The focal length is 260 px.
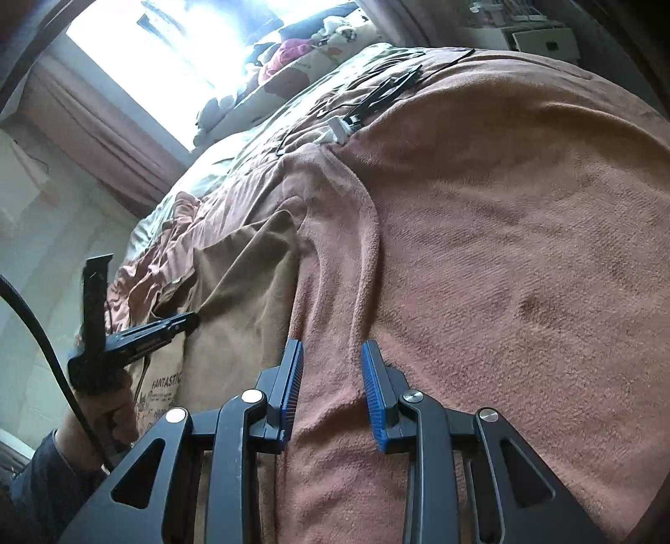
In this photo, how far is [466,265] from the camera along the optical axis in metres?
0.129

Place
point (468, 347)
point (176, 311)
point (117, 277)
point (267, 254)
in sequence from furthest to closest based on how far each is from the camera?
point (117, 277)
point (176, 311)
point (267, 254)
point (468, 347)

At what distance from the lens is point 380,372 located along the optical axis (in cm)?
9.1

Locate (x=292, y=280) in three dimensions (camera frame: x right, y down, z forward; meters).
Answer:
(-0.032, -0.001, 0.226)

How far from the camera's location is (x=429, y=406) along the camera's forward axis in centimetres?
6.9

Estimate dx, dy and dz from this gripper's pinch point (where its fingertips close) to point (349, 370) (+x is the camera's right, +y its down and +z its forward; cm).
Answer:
(0.9, 1.3, 1.2)

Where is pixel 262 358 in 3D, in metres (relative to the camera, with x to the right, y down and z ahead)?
(-0.053, 0.060, 0.197)

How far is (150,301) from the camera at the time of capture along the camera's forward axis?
0.514 m

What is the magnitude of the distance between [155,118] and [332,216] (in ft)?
4.319

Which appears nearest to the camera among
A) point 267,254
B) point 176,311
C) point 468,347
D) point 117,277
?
point 468,347

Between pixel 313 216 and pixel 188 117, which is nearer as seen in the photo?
pixel 313 216

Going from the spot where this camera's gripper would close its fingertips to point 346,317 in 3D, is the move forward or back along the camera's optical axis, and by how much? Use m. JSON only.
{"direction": "forward", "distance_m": 0.036}

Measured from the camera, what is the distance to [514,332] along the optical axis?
3.74 inches

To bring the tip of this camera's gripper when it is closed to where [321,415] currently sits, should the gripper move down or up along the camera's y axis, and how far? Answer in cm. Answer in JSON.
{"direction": "down", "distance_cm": 3.7}

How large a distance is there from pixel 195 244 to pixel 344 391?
403 mm

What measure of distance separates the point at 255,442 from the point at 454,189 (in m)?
0.176

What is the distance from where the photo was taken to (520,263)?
0.108 meters

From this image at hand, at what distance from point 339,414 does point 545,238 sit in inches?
5.62

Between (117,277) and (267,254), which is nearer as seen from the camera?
(267,254)

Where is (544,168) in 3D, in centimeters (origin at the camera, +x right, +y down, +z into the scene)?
(13.6, -7.2, 11.5)

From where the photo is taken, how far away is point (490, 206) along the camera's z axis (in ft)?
0.441

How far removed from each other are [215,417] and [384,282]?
0.401 feet

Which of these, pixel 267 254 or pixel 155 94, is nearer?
pixel 267 254

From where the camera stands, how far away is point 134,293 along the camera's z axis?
541mm

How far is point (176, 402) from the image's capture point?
0.777 feet

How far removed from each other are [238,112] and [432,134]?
4.054ft

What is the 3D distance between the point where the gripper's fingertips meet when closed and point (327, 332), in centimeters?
4.0
